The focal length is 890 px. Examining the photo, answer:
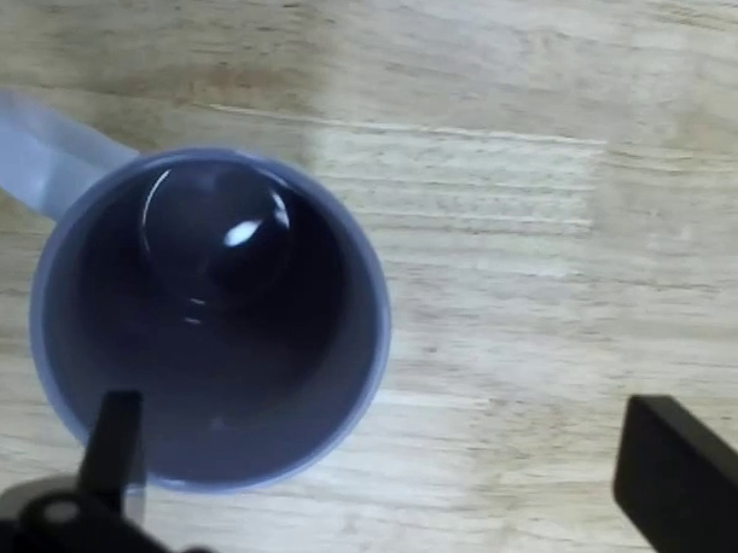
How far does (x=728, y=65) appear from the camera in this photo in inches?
13.30

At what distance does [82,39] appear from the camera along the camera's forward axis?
301 mm

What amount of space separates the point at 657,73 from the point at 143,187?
0.606ft

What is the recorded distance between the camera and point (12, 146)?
211 millimetres

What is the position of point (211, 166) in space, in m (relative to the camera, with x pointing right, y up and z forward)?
(-0.056, 0.040, 0.315)

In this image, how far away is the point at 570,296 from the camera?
0.353m

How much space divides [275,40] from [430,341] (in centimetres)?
12.7

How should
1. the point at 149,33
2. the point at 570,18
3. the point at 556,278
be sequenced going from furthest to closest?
the point at 556,278
the point at 570,18
the point at 149,33

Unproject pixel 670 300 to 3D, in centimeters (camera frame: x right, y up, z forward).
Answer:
(11.2, -1.0, 35.9)

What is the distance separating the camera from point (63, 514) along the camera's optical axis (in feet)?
0.354

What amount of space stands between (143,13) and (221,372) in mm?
129

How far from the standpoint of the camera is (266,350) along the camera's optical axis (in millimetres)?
286

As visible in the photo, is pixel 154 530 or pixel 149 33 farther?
pixel 154 530

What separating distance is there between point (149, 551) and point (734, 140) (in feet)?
0.983

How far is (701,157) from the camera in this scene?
1.133 feet

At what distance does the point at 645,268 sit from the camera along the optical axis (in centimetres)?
35.4

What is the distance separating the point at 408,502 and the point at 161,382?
14.9cm

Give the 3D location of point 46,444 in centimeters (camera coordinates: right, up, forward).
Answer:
(-12.9, -6.8, 33.9)

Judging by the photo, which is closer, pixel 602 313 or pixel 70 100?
pixel 70 100

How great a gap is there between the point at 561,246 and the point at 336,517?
0.139 m

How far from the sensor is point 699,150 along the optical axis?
345 mm

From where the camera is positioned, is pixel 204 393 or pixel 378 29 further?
pixel 378 29

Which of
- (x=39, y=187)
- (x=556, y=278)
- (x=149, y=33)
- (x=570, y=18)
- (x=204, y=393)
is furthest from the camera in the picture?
(x=556, y=278)
